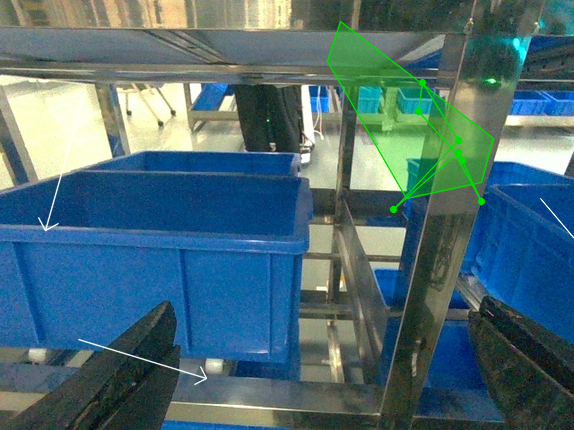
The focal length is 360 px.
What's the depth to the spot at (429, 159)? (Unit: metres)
The camera is separated from the spot at (429, 159) by 0.259m.
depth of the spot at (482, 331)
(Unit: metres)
The spot at (482, 331) sits 0.098m from the camera.
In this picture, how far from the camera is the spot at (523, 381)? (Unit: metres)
Looking through the camera, the spot at (523, 381) is about 0.082m away.
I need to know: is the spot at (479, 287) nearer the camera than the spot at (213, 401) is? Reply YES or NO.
NO.
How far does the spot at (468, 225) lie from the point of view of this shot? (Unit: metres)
In this image, the depth of the spot at (468, 225) is roughly 0.265m.
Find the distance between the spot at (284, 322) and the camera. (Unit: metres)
Along the camera's viewing axis, the spot at (284, 322) is 0.428m out.
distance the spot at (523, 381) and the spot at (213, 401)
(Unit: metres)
Taking depth into account, the spot at (523, 381) and the spot at (213, 401) are 0.393m apart.
